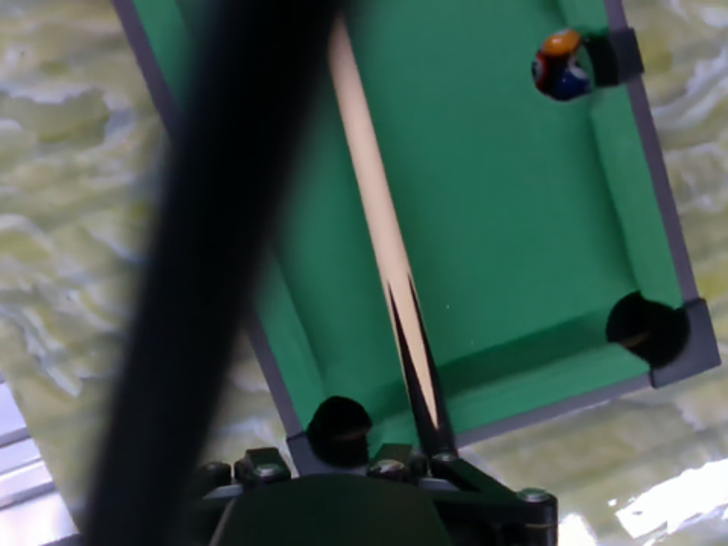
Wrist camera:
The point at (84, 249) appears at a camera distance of 409 mm.
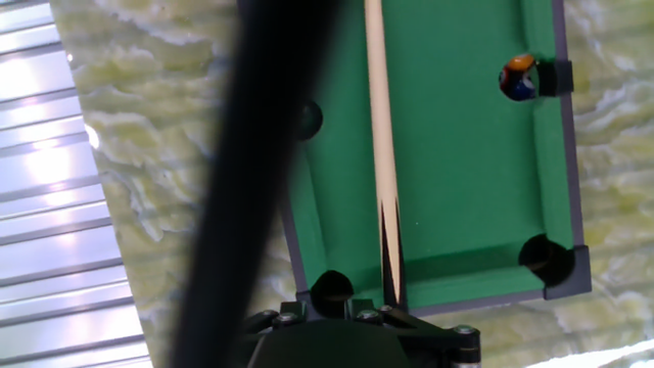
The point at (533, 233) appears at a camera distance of 380 mm.
